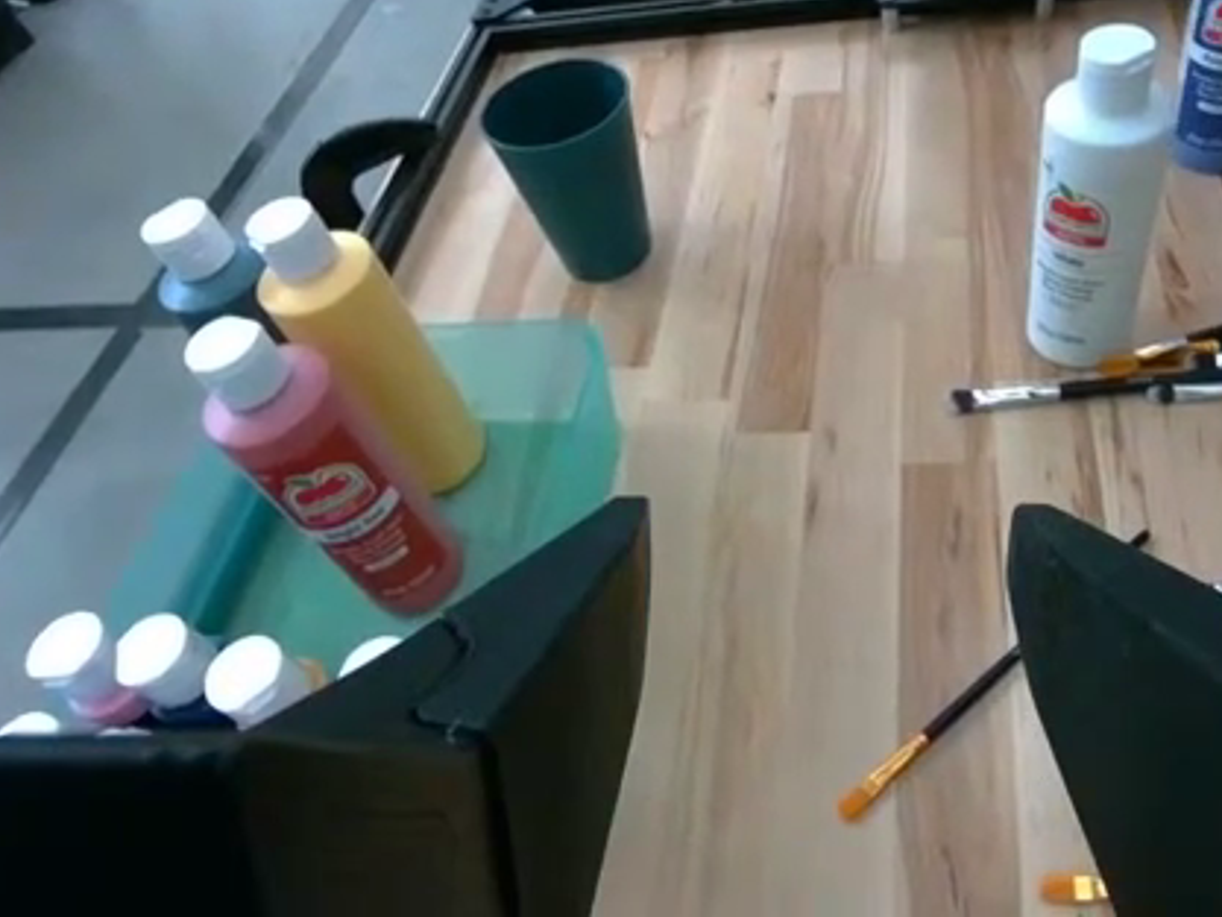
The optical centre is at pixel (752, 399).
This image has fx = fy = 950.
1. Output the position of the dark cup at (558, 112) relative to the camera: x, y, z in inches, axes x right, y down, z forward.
(-4.3, -6.4, 21.2)
